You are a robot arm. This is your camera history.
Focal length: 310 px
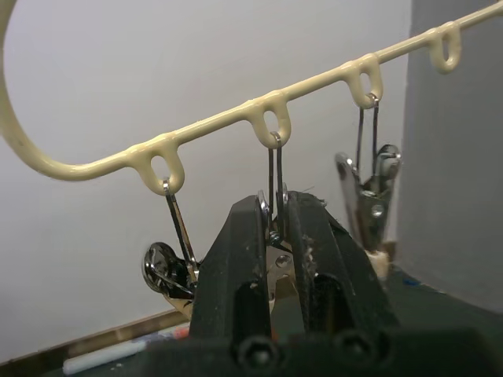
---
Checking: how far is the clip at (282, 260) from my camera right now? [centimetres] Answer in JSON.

{"result_cm": 11.8}

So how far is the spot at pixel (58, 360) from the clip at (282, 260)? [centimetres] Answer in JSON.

{"result_cm": 84.2}

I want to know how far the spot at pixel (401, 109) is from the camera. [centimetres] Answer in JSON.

{"result_cm": 65.6}

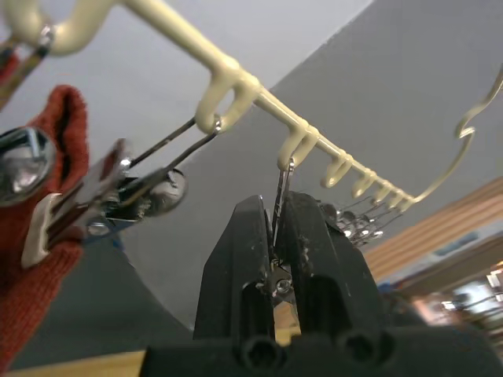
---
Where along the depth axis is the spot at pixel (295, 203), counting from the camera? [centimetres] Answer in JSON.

{"result_cm": 8.8}

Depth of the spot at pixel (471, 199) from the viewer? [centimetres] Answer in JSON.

{"result_cm": 46.8}

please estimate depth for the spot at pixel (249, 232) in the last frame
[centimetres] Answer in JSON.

{"result_cm": 7.8}

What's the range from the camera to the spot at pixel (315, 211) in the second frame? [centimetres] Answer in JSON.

{"result_cm": 8.4}

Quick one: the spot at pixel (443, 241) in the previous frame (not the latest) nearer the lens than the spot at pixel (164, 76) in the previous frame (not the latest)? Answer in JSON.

{"result": false}

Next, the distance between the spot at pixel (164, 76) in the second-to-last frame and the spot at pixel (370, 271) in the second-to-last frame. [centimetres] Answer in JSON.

{"result_cm": 55.3}

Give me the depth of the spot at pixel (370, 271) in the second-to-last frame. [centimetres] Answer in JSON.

{"result_cm": 6.8}

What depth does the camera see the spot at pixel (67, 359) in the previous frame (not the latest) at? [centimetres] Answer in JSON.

{"result_cm": 71.3}

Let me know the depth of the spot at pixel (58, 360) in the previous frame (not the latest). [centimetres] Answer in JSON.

{"result_cm": 71.1}

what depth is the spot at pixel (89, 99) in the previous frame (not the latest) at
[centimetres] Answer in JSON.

{"result_cm": 53.2}

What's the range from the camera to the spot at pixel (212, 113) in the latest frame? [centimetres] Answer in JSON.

{"result_cm": 9.9}

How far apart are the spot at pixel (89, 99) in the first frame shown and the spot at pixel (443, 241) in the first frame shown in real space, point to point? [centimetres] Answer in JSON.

{"result_cm": 76.4}

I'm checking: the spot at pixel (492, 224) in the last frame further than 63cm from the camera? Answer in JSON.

{"result": false}

